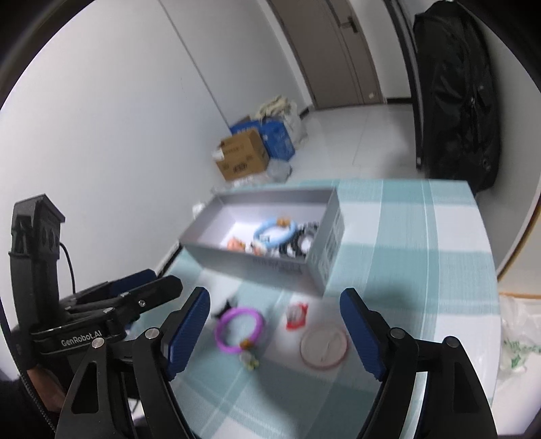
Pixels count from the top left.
Input: Estimate how far from the lens the red charm at (297, 314) is.
Output: From where the picture was taken, the red charm at (297, 314) is about 177 millimeters away.
Input: Estimate how far from the lens the round pink-rimmed disc at (324, 347) is.
Output: The distance between the lens and the round pink-rimmed disc at (324, 347) is 153 millimeters.
Input: How much distance lies between the surface at (211, 360) and the red charm at (297, 314), point to point?
Output: The distance from the surface at (211, 360) to the red charm at (297, 314) is 104 millimeters.
Input: Find the depth of the surface at (136, 298).
Output: In this image, the depth of the surface at (136, 298) is roughly 112 millimeters.
Input: please estimate depth for the open grey box at (256, 266)
Output: The open grey box at (256, 266) sits 195 millimeters from the camera.
Input: Guess how far the surface at (410, 340) is from the lens.
Output: The range from the camera to the surface at (410, 340) is 61 millimeters.
